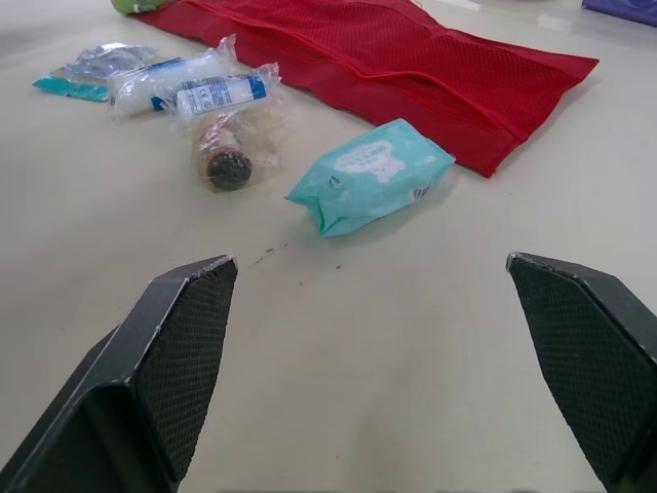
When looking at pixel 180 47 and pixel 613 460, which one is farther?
pixel 180 47

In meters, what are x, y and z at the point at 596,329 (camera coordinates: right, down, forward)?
(0.045, 0.014, 0.068)

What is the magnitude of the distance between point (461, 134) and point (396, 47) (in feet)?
0.481

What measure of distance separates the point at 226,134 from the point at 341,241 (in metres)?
0.111

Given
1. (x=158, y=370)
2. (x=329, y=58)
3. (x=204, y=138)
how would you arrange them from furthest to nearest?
(x=329, y=58)
(x=204, y=138)
(x=158, y=370)

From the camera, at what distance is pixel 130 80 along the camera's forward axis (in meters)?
0.315

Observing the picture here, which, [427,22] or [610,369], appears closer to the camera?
[610,369]

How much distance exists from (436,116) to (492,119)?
1.51 inches

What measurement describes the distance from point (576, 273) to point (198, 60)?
339 millimetres

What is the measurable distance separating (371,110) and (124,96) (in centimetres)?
19.4

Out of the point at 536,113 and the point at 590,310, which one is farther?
the point at 536,113

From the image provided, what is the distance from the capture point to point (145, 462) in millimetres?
62

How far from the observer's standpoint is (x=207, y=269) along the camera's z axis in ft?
0.282

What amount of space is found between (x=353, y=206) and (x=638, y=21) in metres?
0.477

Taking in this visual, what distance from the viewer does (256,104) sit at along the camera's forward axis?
0.304 metres

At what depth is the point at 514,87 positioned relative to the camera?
0.319 meters

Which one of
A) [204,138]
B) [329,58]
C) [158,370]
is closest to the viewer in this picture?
[158,370]

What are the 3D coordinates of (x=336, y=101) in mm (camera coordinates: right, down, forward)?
(3, -119, 325)

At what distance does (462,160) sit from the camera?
0.263 metres

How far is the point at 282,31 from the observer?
0.378 metres

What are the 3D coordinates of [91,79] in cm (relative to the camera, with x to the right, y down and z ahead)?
(-22.4, -15.7, 36.8)

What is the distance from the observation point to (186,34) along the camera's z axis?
0.429 metres

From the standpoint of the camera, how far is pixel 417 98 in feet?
1.005
